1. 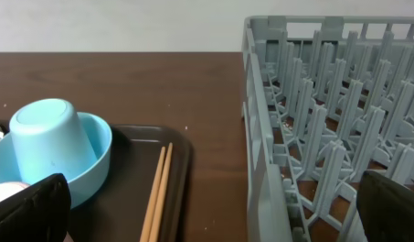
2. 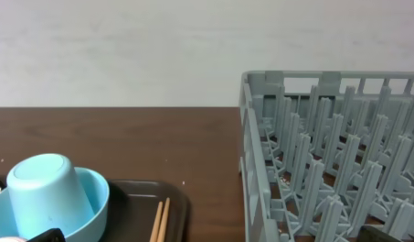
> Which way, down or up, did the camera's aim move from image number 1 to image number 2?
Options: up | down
up
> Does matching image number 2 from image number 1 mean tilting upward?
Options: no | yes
yes
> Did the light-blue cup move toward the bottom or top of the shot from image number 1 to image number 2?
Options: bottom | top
bottom
